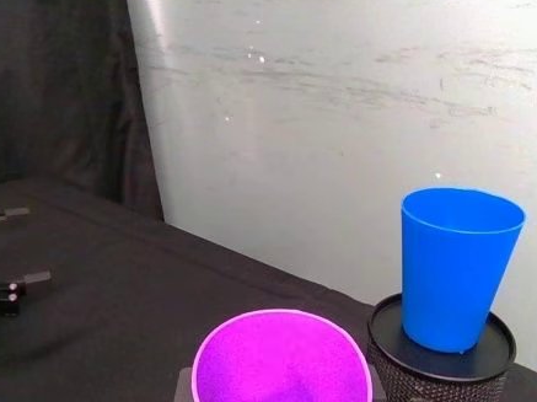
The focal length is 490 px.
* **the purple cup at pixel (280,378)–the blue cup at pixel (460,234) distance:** 12.9 centimeters
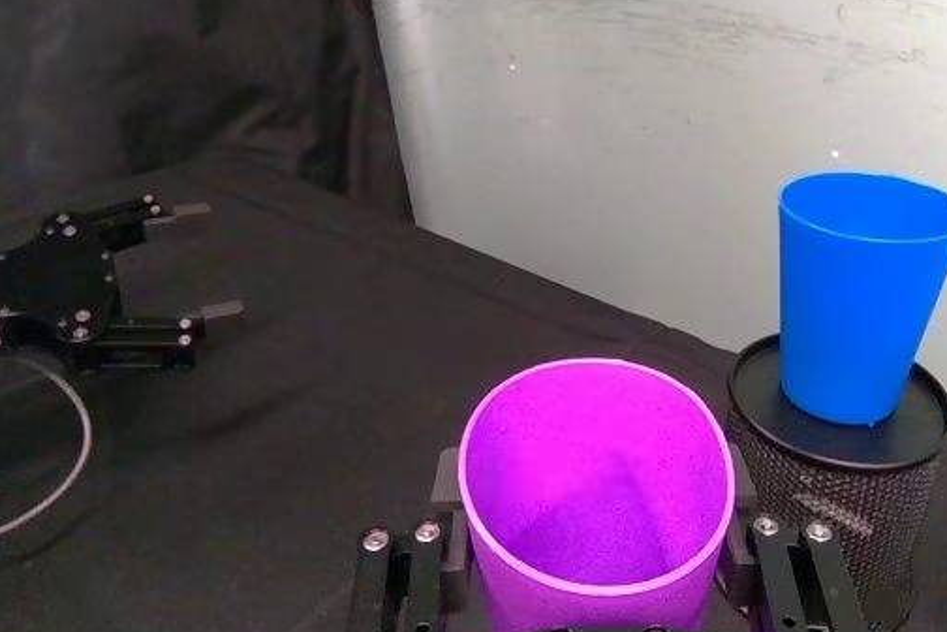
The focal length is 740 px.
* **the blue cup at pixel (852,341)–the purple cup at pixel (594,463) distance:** 13.8 centimeters
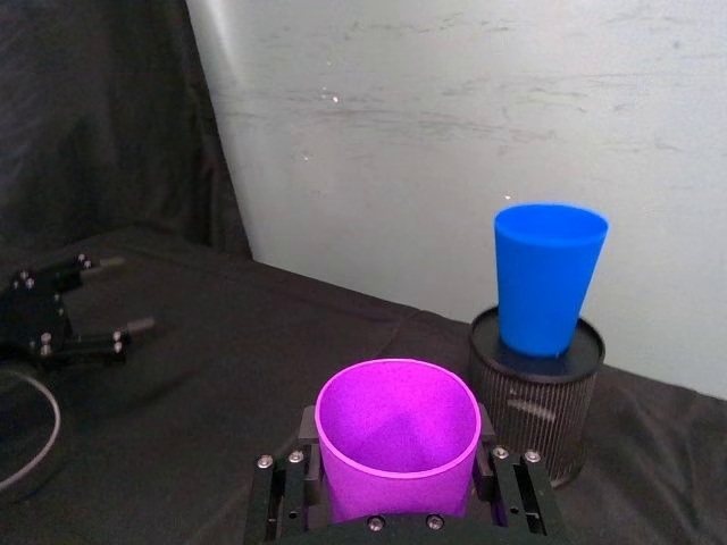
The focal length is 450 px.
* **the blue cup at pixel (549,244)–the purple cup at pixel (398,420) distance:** 13.2 centimeters
